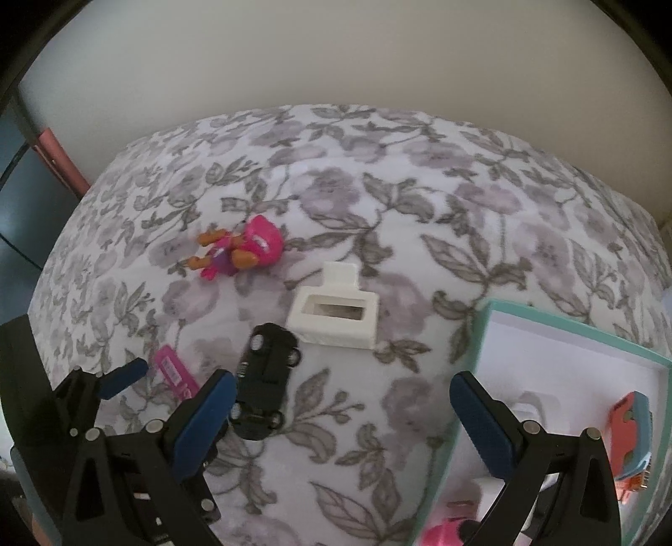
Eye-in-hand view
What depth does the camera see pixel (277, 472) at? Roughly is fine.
139 millimeters
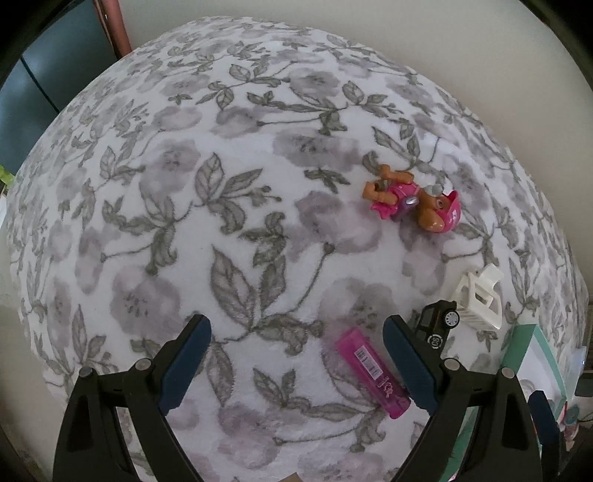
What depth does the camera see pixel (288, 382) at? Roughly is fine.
137 millimeters
